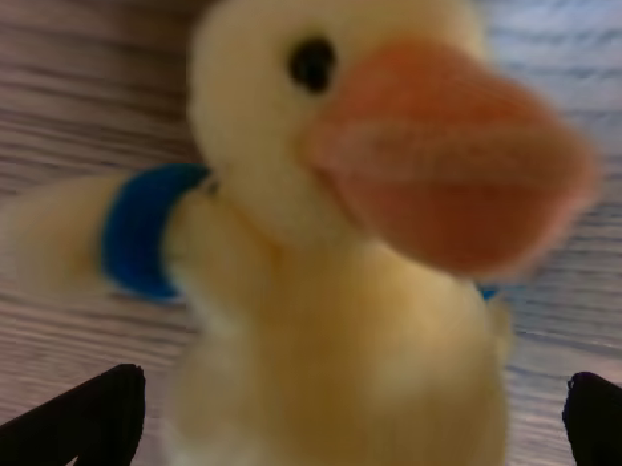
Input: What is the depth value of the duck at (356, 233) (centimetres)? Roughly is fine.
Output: 7 cm
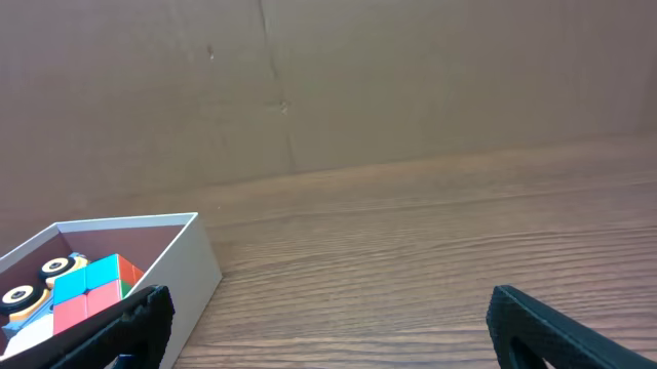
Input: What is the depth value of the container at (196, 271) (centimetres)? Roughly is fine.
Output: 35 cm
